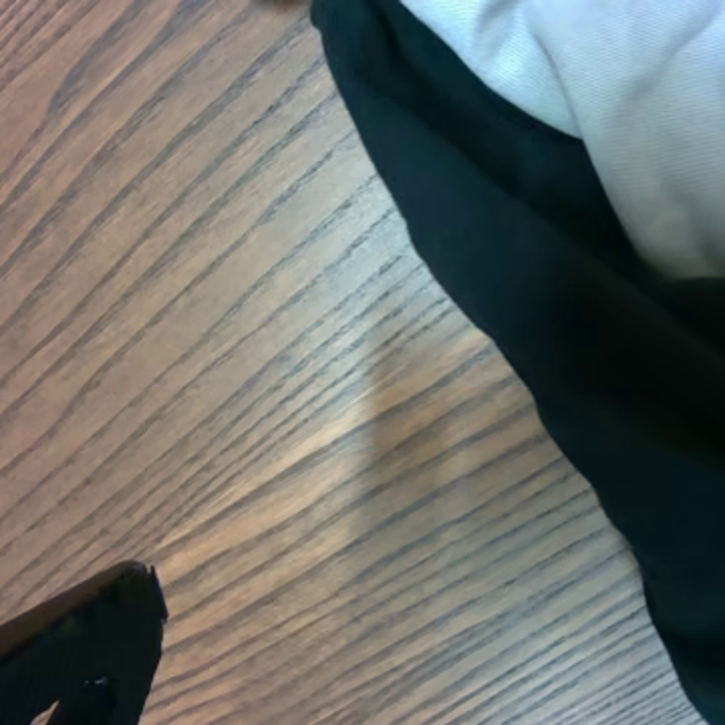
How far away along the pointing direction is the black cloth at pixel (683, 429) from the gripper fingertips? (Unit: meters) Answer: 0.036 m
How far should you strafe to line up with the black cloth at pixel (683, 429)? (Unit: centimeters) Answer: 4.2 cm right
